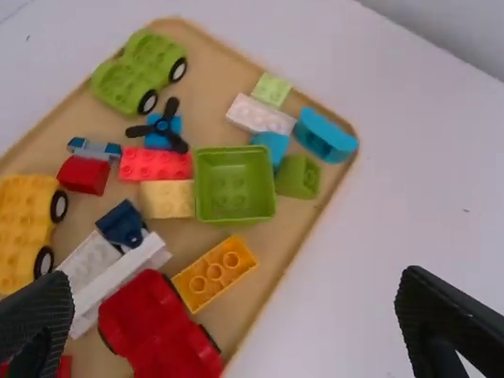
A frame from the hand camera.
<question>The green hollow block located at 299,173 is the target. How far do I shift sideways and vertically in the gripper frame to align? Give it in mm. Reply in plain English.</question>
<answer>The gripper should go 58 mm to the right and 87 mm down.</answer>
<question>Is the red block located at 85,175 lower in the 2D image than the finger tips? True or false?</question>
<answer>False.</answer>
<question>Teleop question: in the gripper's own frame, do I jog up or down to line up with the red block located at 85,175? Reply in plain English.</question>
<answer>In the gripper's own frame, pointing straight at the red block located at 85,175 requires the gripper to move down.</answer>
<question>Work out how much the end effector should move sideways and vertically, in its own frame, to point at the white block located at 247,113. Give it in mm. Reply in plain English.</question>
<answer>To line the gripper up with the white block located at 247,113 in its own frame, it should move 14 mm to the right and 51 mm down.</answer>
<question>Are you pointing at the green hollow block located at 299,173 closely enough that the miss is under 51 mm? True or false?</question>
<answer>false</answer>
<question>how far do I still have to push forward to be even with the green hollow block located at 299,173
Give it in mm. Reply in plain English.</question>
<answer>220 mm from the fingertips.</answer>
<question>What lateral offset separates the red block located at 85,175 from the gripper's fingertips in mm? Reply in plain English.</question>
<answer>It comes to 126 mm to the left.</answer>
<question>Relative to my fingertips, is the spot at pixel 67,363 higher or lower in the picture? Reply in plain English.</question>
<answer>In the picture, the spot at pixel 67,363 appears lower than the fingertips.</answer>
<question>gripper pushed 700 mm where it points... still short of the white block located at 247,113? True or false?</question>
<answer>false</answer>
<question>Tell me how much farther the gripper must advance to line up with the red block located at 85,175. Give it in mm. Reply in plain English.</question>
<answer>201 mm along the approach axis.</answer>
